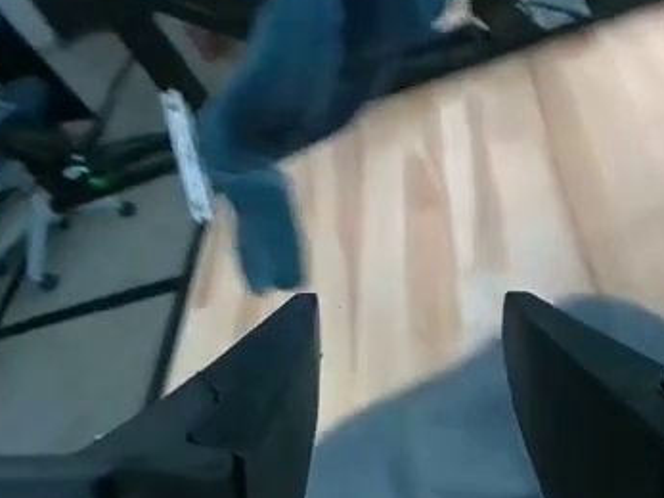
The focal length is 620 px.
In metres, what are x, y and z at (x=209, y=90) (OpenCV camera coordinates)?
(-0.143, -0.187, 0.734)

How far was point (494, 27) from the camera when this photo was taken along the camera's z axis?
64.6 centimetres

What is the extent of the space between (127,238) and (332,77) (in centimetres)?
231.8

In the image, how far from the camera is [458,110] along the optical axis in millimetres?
639

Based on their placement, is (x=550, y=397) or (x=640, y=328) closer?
(x=550, y=397)

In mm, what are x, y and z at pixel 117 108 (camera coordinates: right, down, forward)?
(-1135, -750, 3334)

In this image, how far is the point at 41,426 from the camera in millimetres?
1942

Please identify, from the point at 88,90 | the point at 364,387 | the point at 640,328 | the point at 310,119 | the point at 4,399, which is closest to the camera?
the point at 310,119

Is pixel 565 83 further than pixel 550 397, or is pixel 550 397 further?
pixel 565 83

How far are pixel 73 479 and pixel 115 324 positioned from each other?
7.188 feet

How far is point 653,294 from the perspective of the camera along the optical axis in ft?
1.361

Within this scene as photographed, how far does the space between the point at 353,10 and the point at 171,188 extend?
94.02 inches

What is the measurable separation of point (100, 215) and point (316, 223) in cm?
223.8

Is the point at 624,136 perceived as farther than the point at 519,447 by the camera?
Yes

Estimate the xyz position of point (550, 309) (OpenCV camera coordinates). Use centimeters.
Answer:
(3.4, 0.9, 9.5)

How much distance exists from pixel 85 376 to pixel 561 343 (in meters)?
2.115

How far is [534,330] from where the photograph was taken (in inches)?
3.49

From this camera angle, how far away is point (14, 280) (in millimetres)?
2600

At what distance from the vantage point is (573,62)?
1.982ft

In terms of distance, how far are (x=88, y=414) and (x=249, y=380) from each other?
1.987m

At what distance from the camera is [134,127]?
3.088 metres

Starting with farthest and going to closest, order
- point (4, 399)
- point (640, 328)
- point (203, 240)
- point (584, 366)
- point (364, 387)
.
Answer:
1. point (4, 399)
2. point (203, 240)
3. point (364, 387)
4. point (640, 328)
5. point (584, 366)

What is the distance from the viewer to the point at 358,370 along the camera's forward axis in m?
0.490
